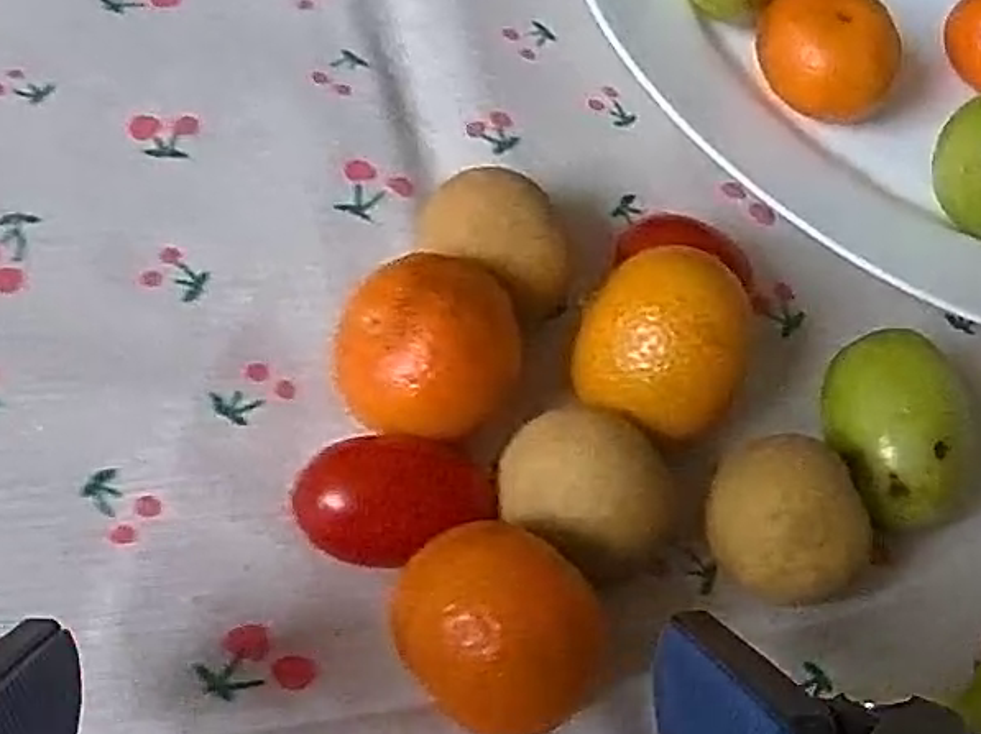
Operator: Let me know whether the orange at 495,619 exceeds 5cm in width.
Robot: No.
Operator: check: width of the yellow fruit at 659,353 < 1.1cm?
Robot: No.
